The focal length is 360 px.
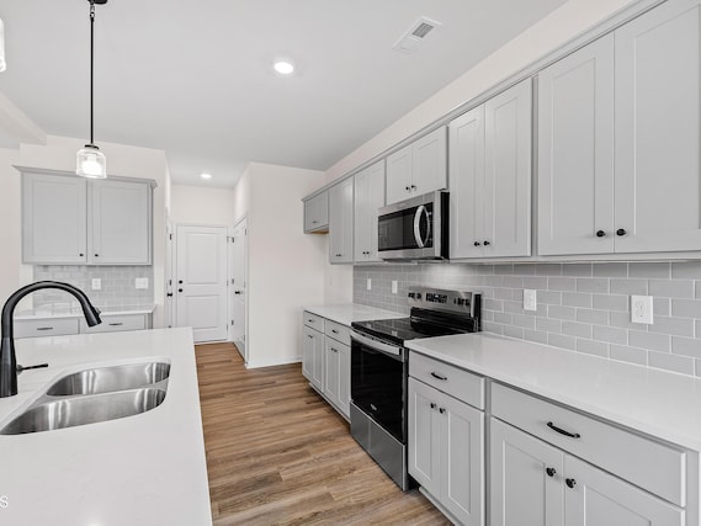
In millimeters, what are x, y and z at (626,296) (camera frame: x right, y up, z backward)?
(1264, -152, -1623)

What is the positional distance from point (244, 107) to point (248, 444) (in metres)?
2.77

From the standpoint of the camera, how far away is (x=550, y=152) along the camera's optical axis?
1643mm

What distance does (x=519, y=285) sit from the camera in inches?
84.7

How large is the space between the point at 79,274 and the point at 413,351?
3.73m

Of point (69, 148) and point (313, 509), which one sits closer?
point (313, 509)

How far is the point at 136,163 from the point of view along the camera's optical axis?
4.22 m

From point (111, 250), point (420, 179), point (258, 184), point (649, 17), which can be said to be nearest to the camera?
point (649, 17)

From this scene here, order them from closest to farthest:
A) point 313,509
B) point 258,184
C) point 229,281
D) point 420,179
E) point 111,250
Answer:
point 313,509 → point 420,179 → point 111,250 → point 258,184 → point 229,281

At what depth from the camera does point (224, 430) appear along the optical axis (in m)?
3.05

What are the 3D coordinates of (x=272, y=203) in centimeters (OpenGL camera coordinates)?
(-103, 79, -490)

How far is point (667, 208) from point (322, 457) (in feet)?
8.10

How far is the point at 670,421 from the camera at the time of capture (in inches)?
40.0

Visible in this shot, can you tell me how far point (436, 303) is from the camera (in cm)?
275

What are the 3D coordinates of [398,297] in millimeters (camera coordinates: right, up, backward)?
(465, -330, -3475)

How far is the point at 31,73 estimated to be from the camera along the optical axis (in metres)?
2.69

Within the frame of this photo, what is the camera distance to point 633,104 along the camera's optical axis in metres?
1.33

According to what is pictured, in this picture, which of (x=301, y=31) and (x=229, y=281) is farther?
(x=229, y=281)

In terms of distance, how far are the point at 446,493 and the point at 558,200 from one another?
1539mm

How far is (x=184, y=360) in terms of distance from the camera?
1.79m

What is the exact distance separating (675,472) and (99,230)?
14.9 ft

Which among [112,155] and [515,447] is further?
[112,155]

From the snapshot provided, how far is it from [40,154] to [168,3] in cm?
297
